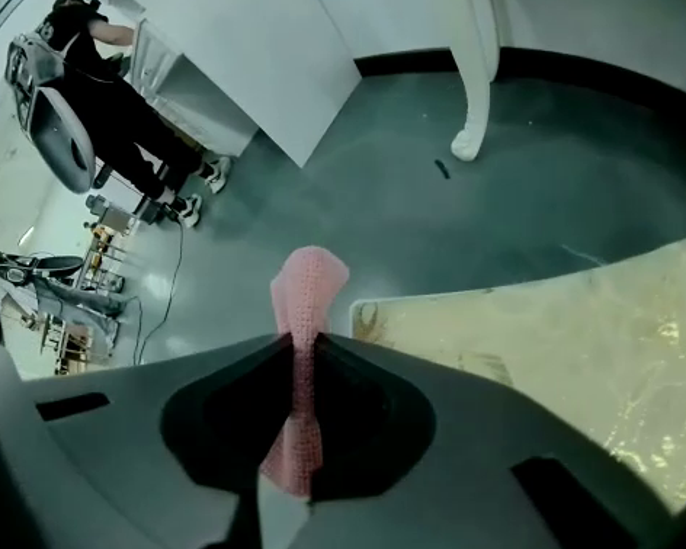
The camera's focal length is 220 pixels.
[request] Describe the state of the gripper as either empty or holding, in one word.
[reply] Holding
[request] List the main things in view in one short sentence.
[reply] A gripper with a pink textured cloth, a person in dark clothes, a chair, white furniture, a curved white leg, a pale yellow surface and a green-grey floor are in view.
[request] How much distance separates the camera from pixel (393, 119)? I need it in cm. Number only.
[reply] 66.2
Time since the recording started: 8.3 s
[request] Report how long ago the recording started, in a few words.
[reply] 8.3 seconds ago
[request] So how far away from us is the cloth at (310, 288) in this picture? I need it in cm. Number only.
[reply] 10.8
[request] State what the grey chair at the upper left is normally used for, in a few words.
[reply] Sitting on
